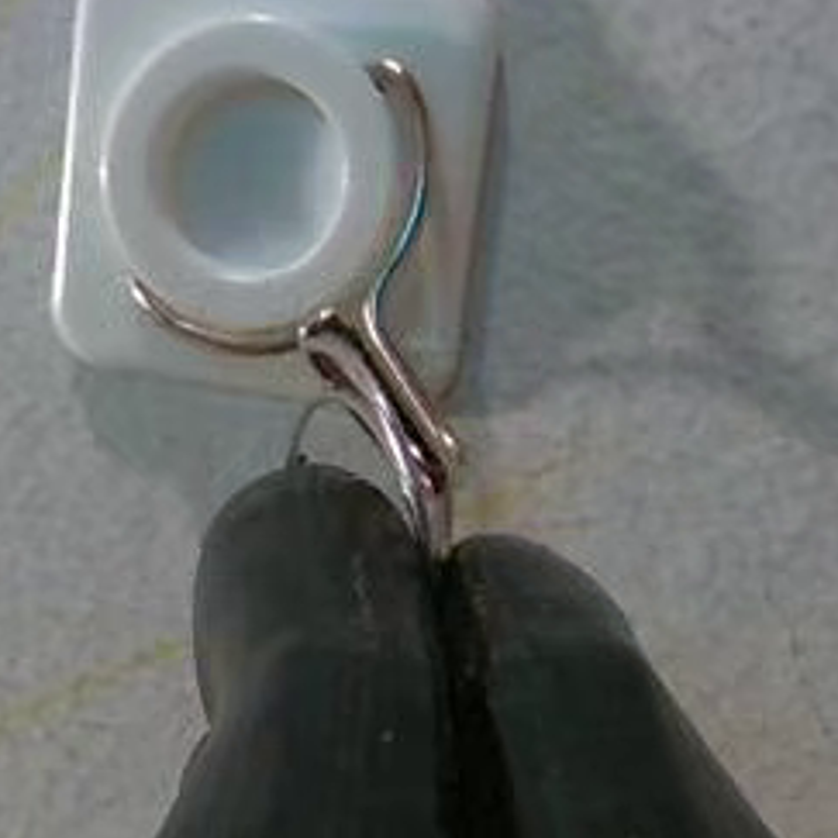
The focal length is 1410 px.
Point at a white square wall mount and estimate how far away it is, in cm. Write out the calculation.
Pixel: (232, 167)
Edges: (67, 158), (479, 195)
Apparent size = sqrt((479 - 67)^2 + (195 - 158)^2) = 414 px
Physical size ≈ 4.3 cm
Depth = focal length * physical size / apparent size = 1410 * 4.3 / 414 = 14.6 cm
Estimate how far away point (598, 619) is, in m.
0.085
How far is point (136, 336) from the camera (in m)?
0.146
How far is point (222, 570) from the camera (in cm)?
10.6
